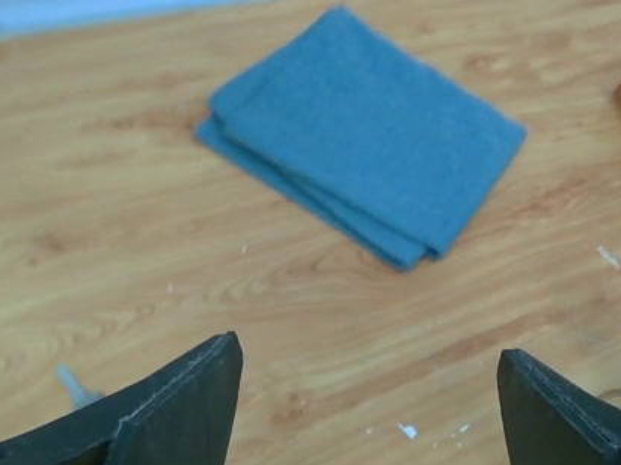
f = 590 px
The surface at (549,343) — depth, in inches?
17.9
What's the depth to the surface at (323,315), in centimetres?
45.4
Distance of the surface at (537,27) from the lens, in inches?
27.0
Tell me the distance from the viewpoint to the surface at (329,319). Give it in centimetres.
45.2
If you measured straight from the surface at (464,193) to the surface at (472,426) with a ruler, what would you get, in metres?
0.206
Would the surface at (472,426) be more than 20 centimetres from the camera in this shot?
yes
